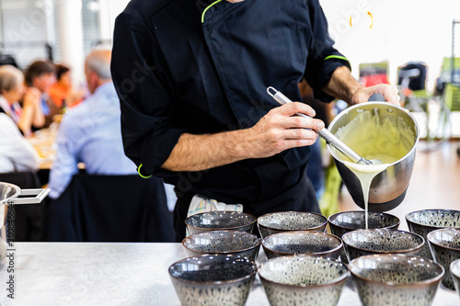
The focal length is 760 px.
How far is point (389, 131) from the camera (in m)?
1.822
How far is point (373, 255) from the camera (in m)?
1.449
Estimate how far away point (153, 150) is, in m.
1.893
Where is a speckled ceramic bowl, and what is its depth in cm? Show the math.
Location: (381, 243)
Endpoints: (343, 243), (424, 242)
Span in pixels = √((424 − 343)² + (243 − 242)²) = 81 px
True span ≈ 16.5 cm
Distance = focal length × true span / span in pixels = 760 × 16.5 / 81 = 154.8 cm
